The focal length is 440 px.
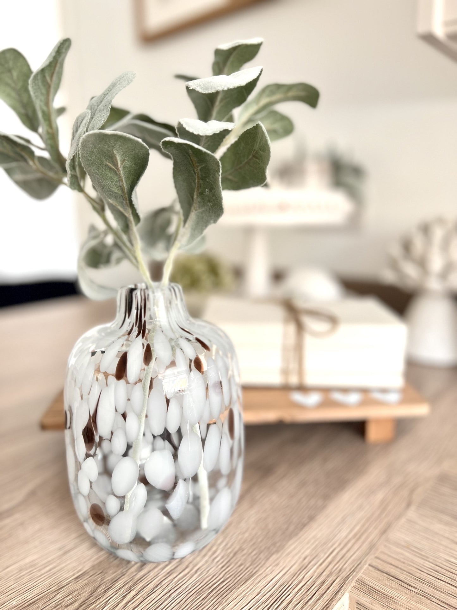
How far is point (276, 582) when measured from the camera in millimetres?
271

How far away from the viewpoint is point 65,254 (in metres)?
2.12

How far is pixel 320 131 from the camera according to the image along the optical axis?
3.15ft

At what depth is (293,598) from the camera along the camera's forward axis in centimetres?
26

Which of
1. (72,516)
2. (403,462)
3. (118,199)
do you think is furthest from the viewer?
(403,462)

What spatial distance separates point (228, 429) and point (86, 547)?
0.43ft

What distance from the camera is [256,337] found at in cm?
45

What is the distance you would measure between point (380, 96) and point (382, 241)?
279 millimetres

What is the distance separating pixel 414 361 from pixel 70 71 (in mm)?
1307

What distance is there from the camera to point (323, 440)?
46cm

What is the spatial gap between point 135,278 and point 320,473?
0.53 meters

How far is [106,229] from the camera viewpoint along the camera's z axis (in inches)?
12.1

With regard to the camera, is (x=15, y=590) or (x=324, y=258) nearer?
(x=15, y=590)

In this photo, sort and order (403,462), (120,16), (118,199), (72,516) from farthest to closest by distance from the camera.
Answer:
(120,16) > (403,462) > (72,516) > (118,199)

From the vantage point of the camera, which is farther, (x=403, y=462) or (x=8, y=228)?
(x=8, y=228)

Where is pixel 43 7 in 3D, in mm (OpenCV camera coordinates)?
(-778, -1253, 1867)

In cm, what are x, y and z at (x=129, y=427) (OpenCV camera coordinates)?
(-6, 7, 26)

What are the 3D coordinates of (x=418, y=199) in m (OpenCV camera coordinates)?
(0.35, -0.20, 0.82)

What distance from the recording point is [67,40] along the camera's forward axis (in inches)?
9.7

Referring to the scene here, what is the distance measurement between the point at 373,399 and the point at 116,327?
0.92 ft

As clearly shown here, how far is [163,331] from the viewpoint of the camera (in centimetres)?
27

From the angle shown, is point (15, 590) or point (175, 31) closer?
point (15, 590)

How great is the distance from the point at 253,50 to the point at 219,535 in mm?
323
